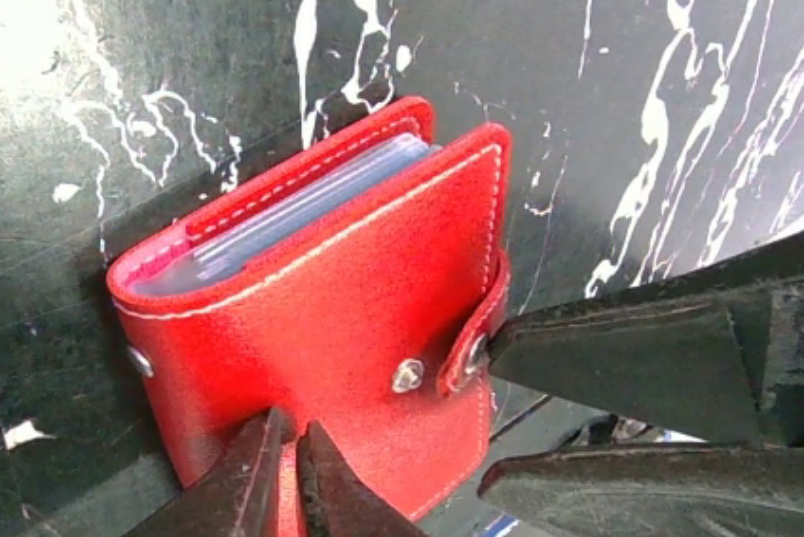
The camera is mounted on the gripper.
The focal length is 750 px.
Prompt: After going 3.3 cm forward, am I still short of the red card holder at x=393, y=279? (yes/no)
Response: No

